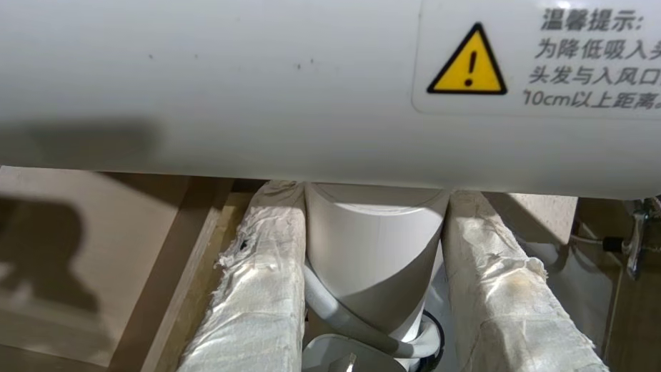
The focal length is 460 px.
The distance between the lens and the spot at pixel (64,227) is 24.0 in.
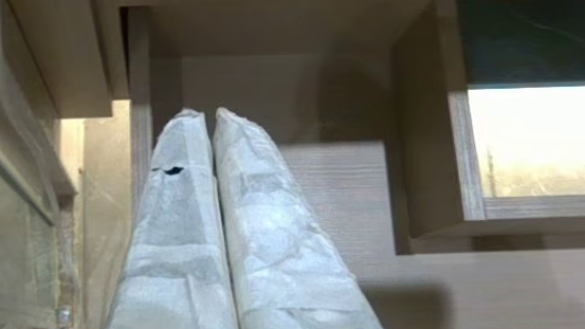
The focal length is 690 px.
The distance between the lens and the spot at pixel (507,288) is 25.3 in.
